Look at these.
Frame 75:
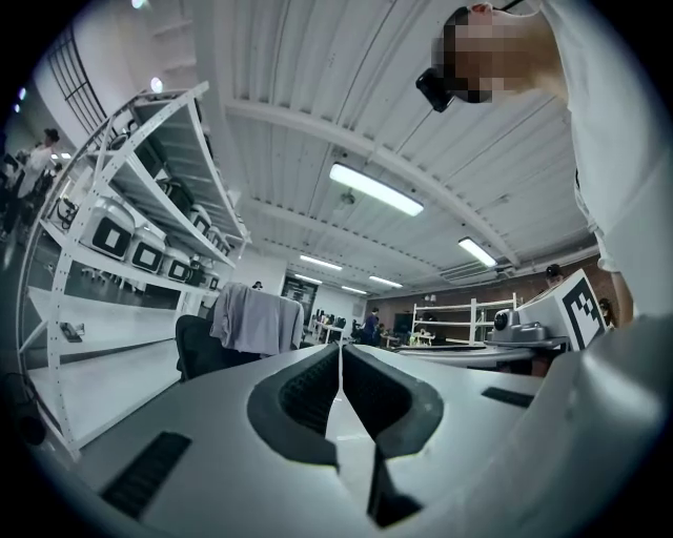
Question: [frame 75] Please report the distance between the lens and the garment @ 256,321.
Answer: 0.44 m

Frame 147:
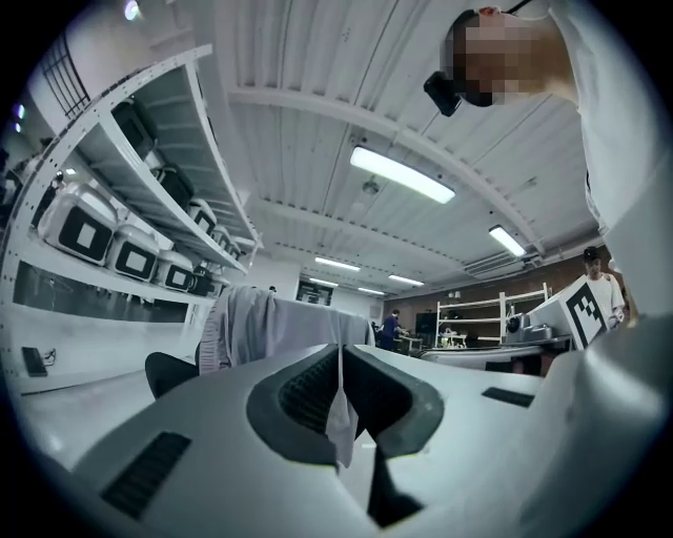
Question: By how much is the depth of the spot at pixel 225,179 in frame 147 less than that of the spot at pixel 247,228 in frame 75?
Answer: 3.01 m

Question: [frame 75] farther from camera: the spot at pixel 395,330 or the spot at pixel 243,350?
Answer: the spot at pixel 395,330

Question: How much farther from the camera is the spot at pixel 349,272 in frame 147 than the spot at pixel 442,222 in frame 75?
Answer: 2.03 m

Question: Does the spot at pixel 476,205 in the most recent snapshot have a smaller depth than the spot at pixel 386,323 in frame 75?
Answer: yes

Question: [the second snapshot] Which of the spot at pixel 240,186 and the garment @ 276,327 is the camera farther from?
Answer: the spot at pixel 240,186

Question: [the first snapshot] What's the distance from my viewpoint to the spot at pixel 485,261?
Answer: 2.31 m

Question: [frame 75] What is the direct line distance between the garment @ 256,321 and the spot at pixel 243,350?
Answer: 0.10 m

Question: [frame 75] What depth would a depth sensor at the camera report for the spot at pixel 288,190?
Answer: 2.46 m

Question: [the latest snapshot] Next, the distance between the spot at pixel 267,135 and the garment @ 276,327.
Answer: 2.20 m

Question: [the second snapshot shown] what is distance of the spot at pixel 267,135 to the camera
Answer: 1.46 m

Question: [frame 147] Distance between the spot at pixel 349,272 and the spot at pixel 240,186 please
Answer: 3.21 m

